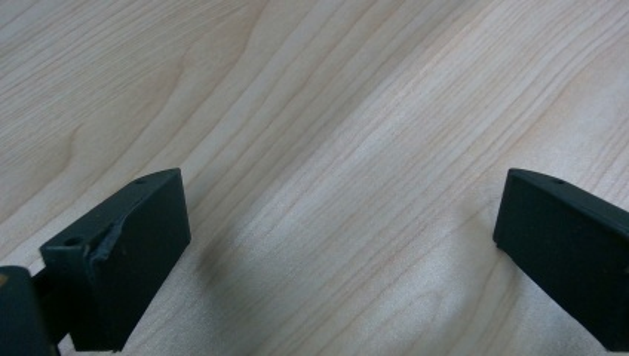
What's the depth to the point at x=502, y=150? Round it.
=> 11 cm
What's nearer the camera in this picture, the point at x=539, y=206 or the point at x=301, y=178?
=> The point at x=539, y=206
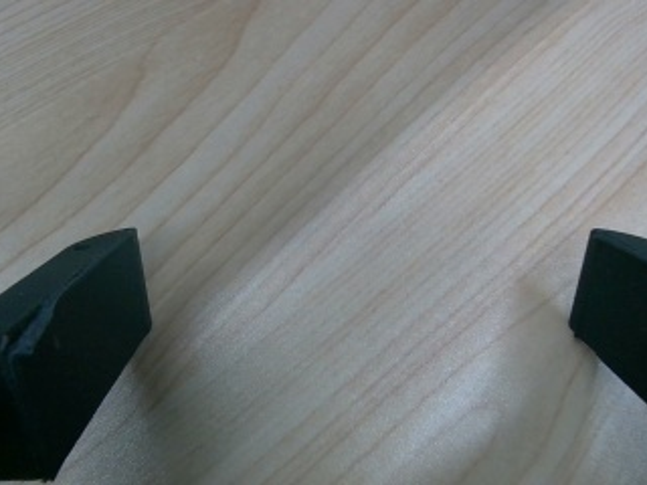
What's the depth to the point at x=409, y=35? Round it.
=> 14 cm
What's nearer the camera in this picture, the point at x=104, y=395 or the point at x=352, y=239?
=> The point at x=104, y=395
